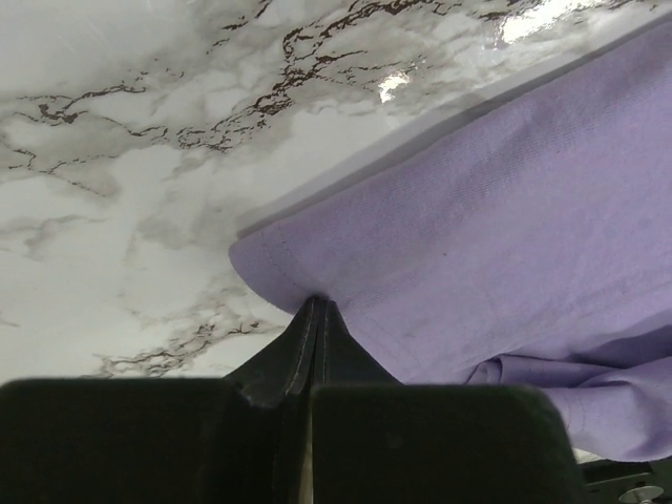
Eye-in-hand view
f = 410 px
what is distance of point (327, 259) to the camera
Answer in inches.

5.5 inches

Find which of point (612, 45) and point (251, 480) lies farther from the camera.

point (612, 45)

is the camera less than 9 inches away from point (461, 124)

yes

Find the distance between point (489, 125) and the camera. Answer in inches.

4.6 inches

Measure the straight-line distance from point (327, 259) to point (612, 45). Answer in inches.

4.0 inches

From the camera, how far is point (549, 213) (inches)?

5.4 inches

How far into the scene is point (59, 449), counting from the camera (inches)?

1.2 inches

